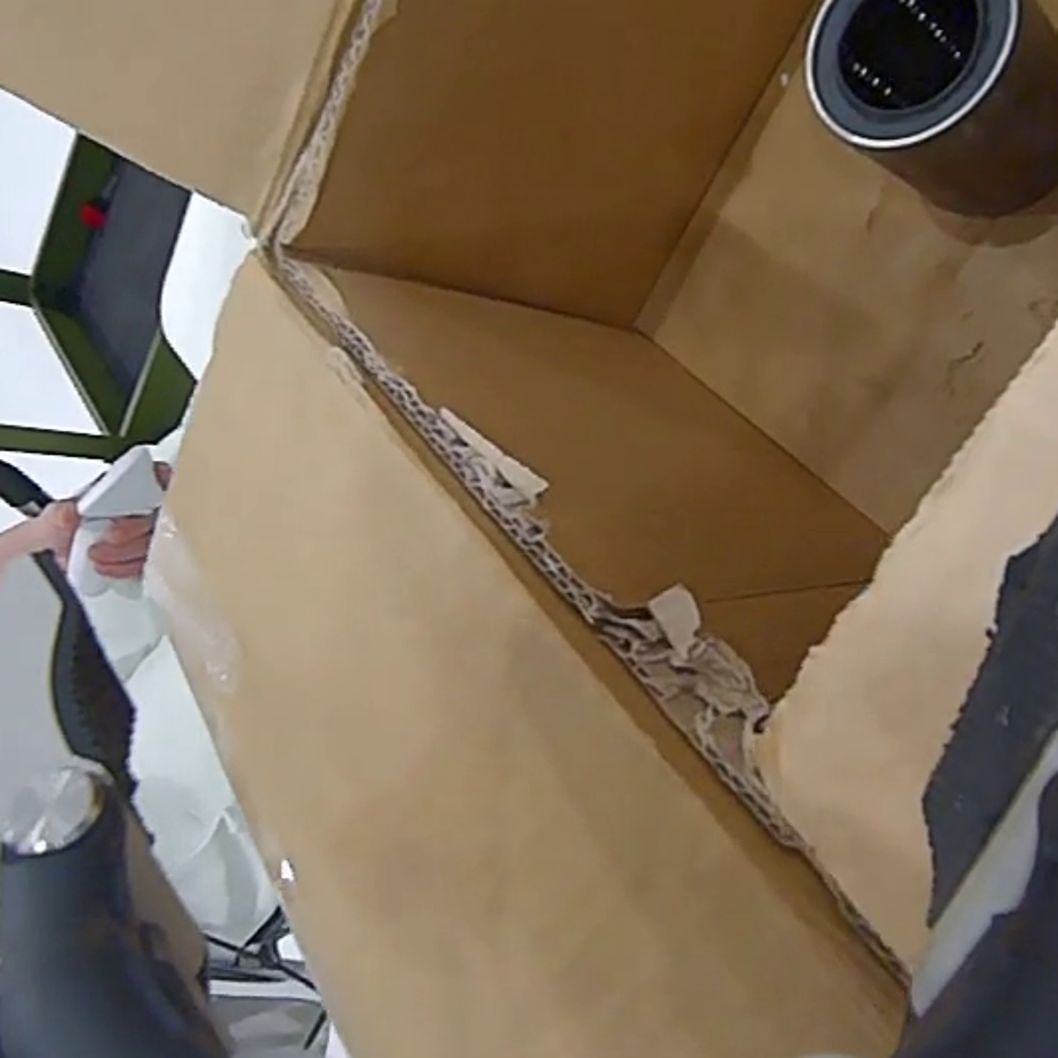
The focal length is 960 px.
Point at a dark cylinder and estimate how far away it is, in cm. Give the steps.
Location: (975, 96)
Opposite edges: (853, 144), (1045, 16)
Size in the image = √((1045 − 853)² + (144 − 16)²) = 231 px
True size ≈ 4.9 cm
Depth = focal length × true size / size in the image = 960 × 4.9 / 231 = 20.4 cm
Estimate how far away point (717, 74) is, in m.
0.305
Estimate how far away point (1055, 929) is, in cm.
6.7
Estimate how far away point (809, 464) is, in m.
0.308
